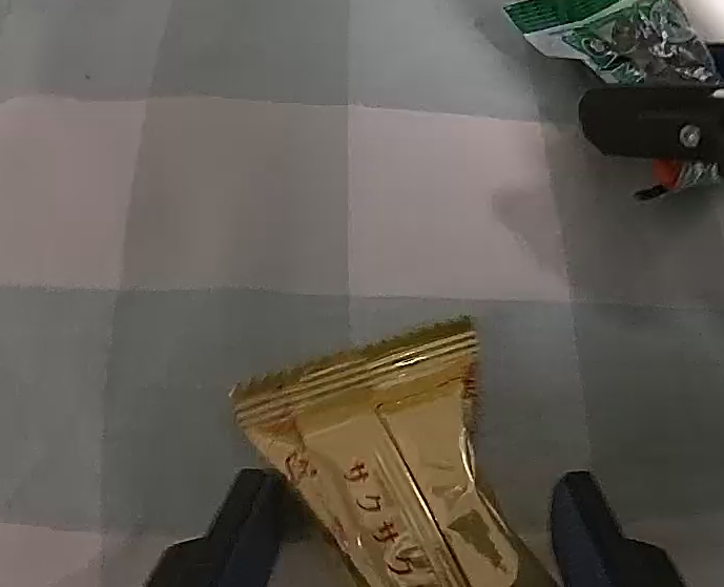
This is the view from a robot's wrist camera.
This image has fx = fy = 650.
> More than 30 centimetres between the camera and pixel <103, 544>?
No
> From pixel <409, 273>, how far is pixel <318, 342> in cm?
2.9 centimetres
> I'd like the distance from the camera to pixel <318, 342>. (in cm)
15.3 centimetres
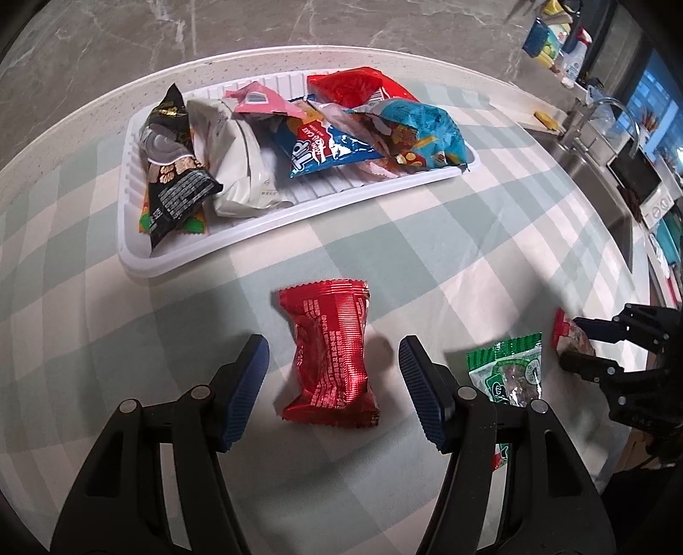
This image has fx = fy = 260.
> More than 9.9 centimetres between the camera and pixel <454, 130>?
Yes
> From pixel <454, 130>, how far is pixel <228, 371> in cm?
24.7 centimetres
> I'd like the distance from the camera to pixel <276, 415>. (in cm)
12.2 centimetres
